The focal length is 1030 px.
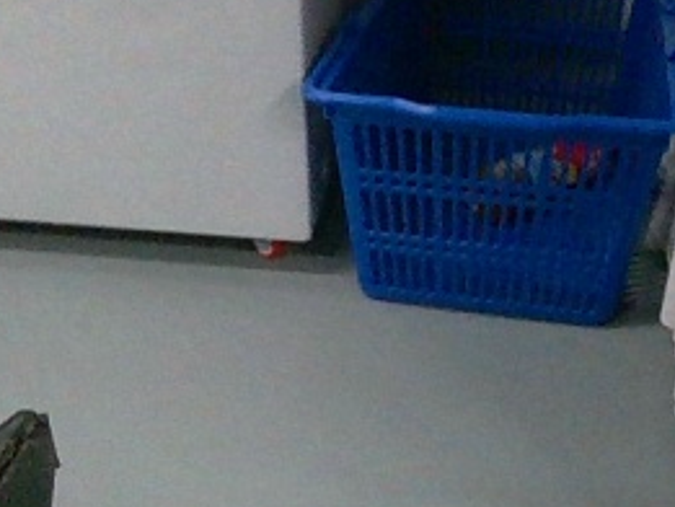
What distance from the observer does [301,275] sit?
3.470ft

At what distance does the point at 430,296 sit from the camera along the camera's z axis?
990 mm

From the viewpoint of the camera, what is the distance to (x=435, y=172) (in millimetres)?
915

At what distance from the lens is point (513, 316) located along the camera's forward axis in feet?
3.245

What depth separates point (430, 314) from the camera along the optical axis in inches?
39.49

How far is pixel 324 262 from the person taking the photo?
1074 mm

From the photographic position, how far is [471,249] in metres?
0.953
